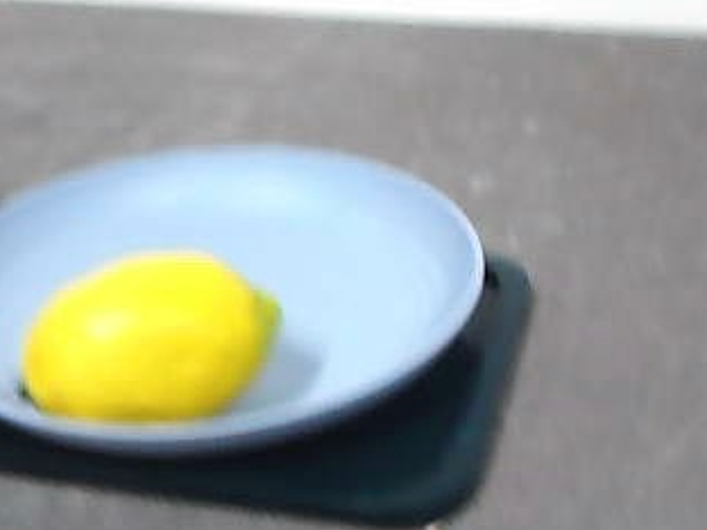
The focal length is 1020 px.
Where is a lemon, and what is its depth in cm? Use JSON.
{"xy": [143, 336], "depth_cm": 29.7}
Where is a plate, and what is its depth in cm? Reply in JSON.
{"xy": [350, 259], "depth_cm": 40.7}
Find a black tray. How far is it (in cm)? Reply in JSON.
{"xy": [397, 449], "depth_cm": 32.5}
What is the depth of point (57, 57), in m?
0.655
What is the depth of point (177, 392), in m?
0.299
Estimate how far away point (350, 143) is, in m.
0.541
